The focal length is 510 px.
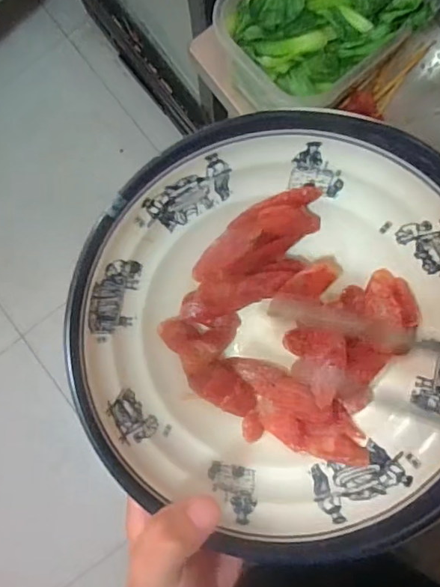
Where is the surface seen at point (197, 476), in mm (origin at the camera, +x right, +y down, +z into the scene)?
(-13, 98, 270)

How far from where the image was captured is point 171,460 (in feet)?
0.878

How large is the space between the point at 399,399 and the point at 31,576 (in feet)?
5.170

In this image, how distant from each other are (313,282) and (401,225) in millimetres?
52

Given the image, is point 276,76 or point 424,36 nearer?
point 276,76

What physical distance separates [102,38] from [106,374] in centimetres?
133.3

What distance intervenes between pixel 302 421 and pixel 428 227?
0.122 m

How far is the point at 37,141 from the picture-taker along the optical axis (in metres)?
1.402

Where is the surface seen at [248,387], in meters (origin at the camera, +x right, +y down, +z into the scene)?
(0.015, 0.055, 0.300)

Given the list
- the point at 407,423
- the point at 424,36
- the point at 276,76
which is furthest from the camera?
the point at 424,36

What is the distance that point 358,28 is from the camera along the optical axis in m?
0.485

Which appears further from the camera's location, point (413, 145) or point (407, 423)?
point (407, 423)

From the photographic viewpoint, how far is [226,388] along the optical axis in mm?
294

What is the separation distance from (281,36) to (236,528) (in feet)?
1.376

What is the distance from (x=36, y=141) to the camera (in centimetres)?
140.1

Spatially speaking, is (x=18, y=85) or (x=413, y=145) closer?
(x=413, y=145)

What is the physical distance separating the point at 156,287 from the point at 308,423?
0.377ft

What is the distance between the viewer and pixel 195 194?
265 millimetres

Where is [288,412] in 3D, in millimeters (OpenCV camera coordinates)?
(37, 68, 294)

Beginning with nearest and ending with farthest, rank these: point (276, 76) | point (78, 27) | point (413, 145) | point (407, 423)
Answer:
point (413, 145) → point (407, 423) → point (276, 76) → point (78, 27)

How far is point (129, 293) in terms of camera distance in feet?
0.888

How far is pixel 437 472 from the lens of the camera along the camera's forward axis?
0.261 m

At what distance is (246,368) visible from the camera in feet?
0.996
